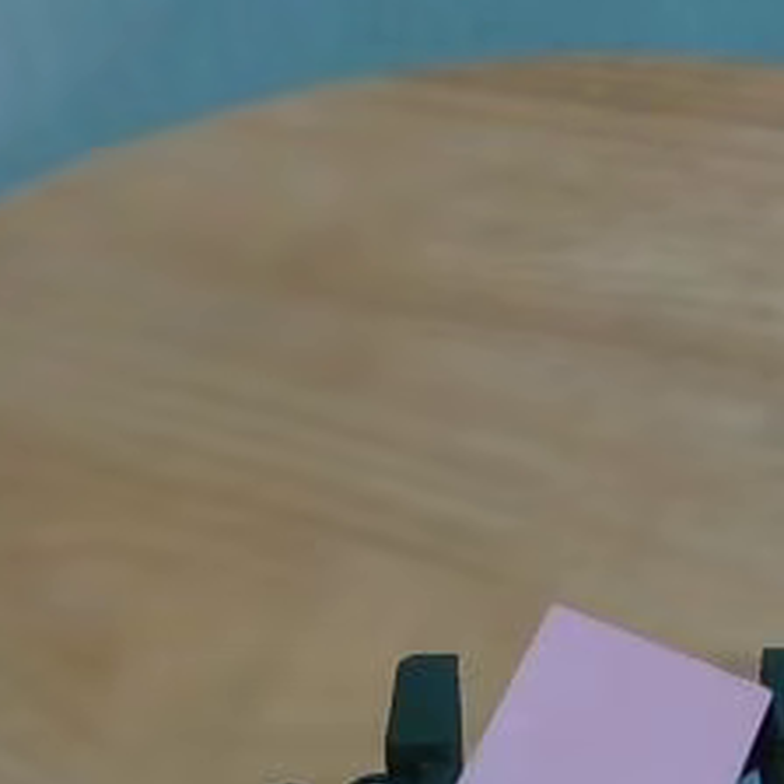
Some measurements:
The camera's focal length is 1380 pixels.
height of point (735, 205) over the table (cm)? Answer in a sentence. Measured up from the table, point (735, 205) is at 0.0 centimetres.
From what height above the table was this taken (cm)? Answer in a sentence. The lens's height over the table is 29.3 centimetres.
